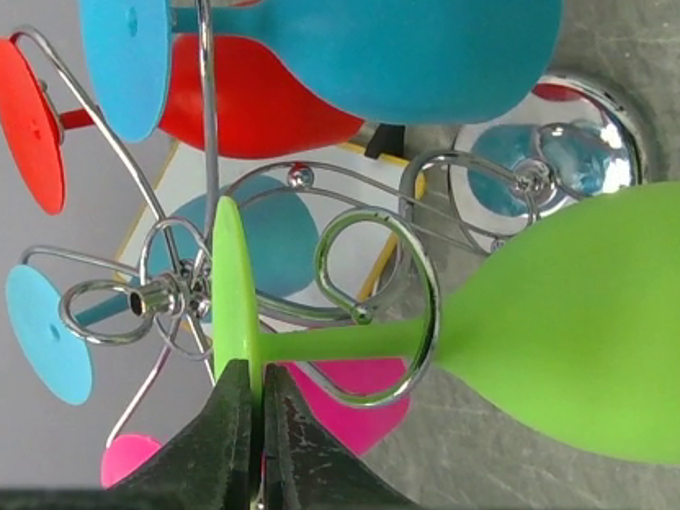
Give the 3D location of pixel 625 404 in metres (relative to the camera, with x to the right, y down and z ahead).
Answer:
(0.066, 0.035, 0.155)

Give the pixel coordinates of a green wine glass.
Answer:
(630, 331)

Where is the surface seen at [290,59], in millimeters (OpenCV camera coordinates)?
(-19, -71, 238)

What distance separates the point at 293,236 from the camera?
37.9cm

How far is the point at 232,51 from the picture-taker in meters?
0.305

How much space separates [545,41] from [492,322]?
5.99 inches

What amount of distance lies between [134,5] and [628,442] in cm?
18.5

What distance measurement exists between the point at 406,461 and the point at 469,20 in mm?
483

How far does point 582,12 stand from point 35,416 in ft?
2.027

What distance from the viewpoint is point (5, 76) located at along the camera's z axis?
261mm

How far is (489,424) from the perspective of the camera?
555mm

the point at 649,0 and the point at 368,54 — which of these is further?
the point at 649,0

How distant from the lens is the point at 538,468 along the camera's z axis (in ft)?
1.749

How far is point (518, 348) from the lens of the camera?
0.160 metres

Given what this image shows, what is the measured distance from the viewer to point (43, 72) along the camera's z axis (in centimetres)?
66.3

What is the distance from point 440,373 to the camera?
0.580 m

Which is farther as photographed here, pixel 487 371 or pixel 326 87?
pixel 326 87

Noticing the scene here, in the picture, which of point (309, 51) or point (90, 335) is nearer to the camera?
point (90, 335)
